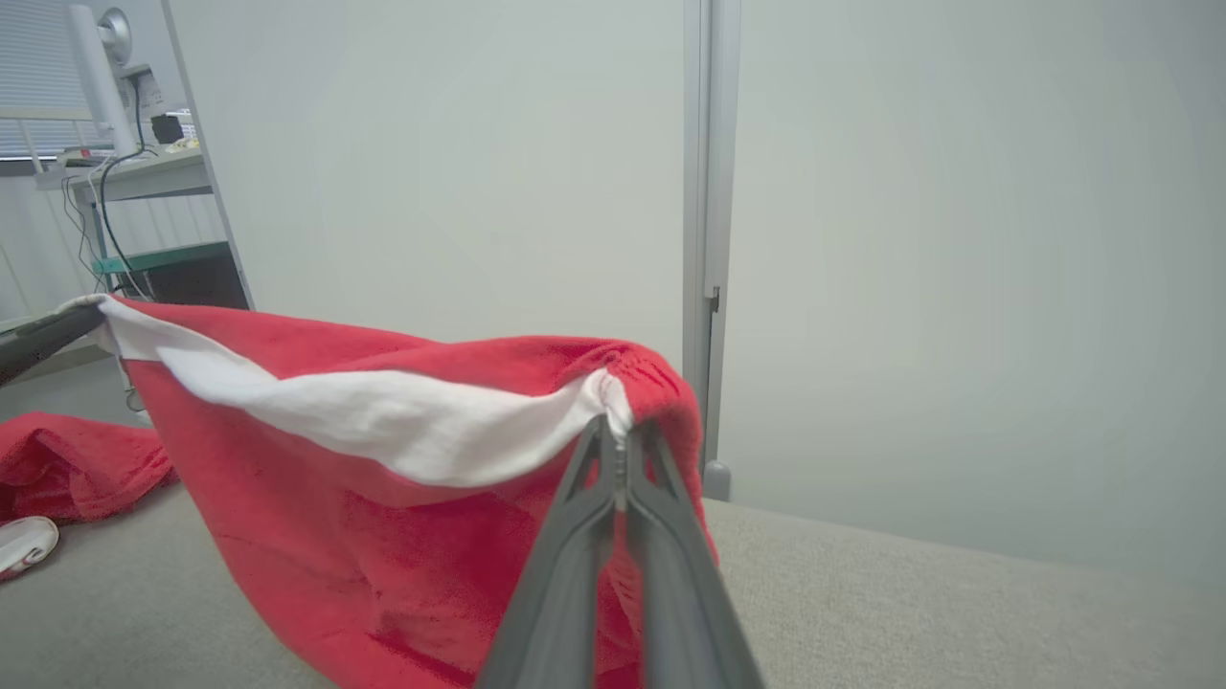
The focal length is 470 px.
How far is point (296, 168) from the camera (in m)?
0.846
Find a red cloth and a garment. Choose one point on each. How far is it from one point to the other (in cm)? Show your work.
Red cloth: pixel (82, 465), depth ≈ 38.3 cm
Garment: pixel (368, 443), depth ≈ 13.1 cm
Gap in the image plane ≈ 38.7 cm
Depth gap = 38.3 - 13.1 = 25.2 cm
Total distance = √(gap in the image plane² + depth gap²) = √(38.7² + 25.2²) = 46.2 cm
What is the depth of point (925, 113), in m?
0.466
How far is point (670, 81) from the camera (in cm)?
56.2
